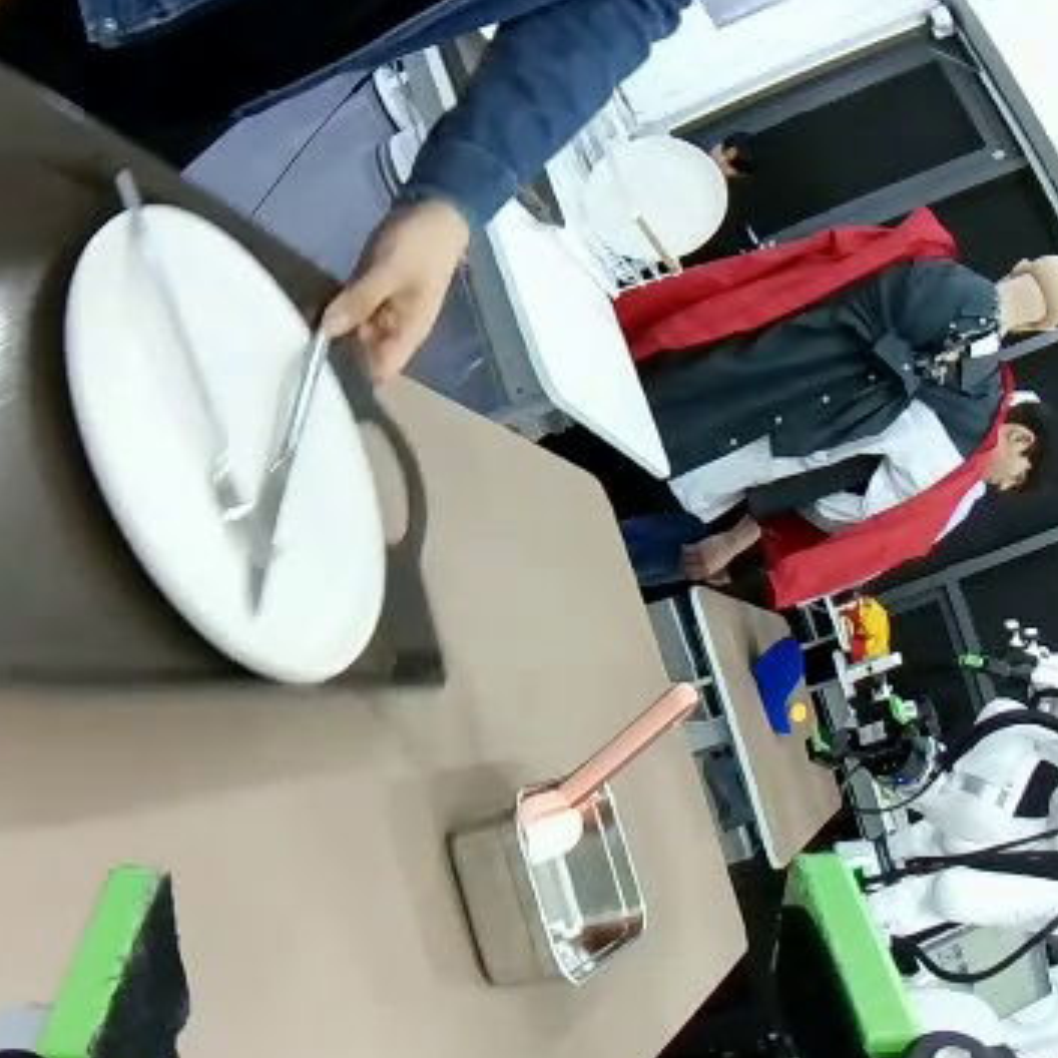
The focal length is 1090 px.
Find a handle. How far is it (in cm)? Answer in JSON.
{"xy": [680, 701], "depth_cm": 68.4}
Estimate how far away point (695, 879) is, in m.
1.102
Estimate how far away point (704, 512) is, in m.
2.185
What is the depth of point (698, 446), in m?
2.073
